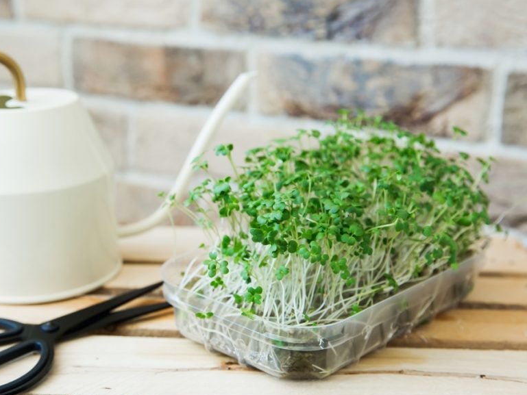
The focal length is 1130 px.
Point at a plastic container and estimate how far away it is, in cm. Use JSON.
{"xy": [310, 339], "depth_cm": 70.5}
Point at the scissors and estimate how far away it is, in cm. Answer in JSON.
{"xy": [8, 334], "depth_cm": 75.9}
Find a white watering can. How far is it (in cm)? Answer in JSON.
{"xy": [24, 189], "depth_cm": 79.0}
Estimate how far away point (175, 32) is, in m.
1.062
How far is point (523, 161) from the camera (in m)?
0.949
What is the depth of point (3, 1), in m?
1.142
